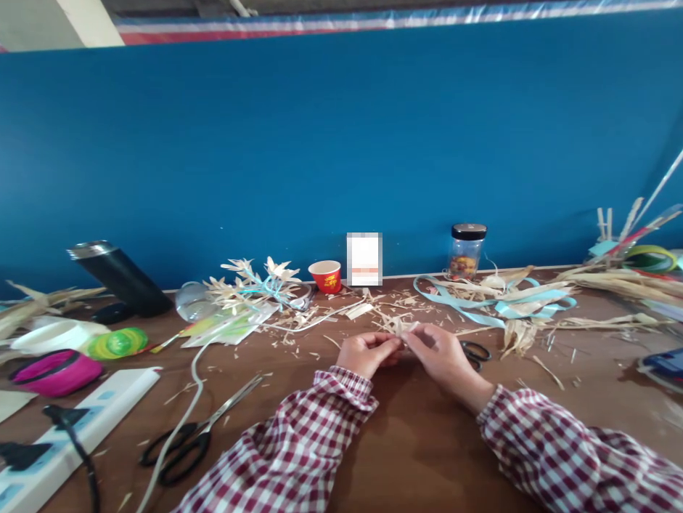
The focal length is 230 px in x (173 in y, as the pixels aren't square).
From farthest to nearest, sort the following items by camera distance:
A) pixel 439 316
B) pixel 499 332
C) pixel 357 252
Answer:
pixel 357 252 > pixel 439 316 > pixel 499 332

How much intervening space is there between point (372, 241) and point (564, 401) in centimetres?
44.9

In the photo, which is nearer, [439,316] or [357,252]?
[439,316]

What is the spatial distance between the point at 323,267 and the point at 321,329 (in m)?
0.184

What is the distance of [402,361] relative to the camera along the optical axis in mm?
347

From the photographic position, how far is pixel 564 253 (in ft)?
1.700

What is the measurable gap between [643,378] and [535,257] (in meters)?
0.397

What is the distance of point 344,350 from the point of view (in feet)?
1.025

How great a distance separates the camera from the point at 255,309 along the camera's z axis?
0.497 m

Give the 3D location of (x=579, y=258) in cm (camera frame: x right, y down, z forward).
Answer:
(61.9, 0.6, 50.6)

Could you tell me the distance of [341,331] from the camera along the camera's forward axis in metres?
0.433

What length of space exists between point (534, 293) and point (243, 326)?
591mm

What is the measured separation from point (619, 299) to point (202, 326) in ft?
2.837

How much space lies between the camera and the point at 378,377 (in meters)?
0.332

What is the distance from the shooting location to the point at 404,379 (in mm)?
320

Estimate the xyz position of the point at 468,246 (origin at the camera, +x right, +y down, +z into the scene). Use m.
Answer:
(0.279, -0.028, 0.462)

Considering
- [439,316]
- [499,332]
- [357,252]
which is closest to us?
[499,332]

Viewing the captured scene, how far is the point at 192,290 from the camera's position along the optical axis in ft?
1.907

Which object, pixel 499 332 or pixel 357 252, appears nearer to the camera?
pixel 499 332

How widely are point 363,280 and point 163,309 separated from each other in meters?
0.477

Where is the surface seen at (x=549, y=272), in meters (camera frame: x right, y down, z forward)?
(0.537, 0.055, 0.512)

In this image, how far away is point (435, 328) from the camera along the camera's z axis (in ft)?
1.040
